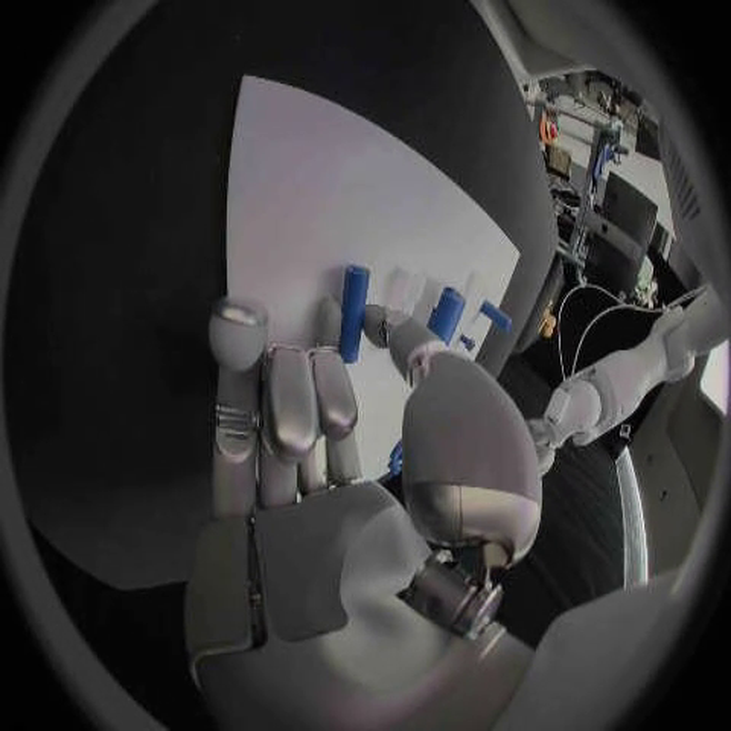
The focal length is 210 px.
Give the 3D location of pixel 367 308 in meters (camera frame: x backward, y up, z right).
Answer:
(-0.127, 0.028, 0.005)

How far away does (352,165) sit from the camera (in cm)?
8.7

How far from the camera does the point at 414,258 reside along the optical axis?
142 millimetres

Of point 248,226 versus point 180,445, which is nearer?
point 248,226

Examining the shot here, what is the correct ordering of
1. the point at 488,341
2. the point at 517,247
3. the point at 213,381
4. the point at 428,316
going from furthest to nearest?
1. the point at 488,341
2. the point at 517,247
3. the point at 428,316
4. the point at 213,381

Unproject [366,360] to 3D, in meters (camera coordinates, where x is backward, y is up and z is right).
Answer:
(-0.171, 0.003, 0.006)

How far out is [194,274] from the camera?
75 millimetres

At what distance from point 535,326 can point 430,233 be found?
1.617m

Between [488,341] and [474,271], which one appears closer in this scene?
[474,271]

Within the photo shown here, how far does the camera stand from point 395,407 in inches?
9.73

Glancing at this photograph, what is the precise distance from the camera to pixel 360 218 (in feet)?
0.346

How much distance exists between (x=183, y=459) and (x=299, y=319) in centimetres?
12.5

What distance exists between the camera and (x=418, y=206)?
4.72 inches

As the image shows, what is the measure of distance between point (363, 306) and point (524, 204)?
0.946ft

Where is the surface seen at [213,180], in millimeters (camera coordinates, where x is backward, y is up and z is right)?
(-61, 63, -62)

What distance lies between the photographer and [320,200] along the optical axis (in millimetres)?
89

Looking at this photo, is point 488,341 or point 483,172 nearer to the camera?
point 483,172

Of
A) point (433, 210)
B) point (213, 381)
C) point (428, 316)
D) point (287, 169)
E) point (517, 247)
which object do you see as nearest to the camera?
point (287, 169)

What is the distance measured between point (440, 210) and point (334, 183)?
88 millimetres

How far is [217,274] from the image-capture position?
82 millimetres

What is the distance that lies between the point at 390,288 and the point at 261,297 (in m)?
0.089

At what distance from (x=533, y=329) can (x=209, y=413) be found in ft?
5.780

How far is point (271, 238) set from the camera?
8.6cm
